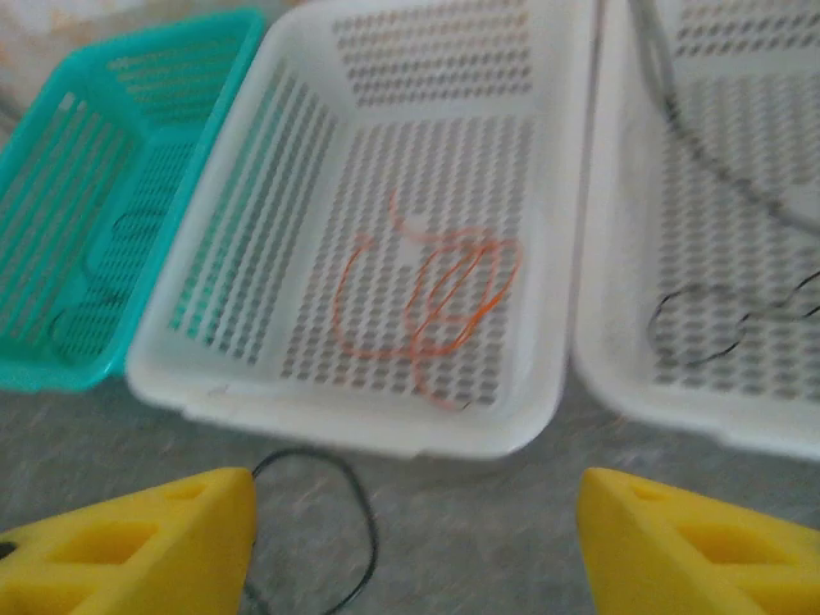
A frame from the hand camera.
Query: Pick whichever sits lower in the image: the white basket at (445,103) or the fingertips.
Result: the fingertips
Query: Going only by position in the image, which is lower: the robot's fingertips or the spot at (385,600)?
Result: the spot at (385,600)
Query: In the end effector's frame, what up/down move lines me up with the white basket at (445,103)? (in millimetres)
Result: 38 up
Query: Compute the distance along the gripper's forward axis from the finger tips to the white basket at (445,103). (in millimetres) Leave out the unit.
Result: 417
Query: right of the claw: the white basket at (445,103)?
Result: yes
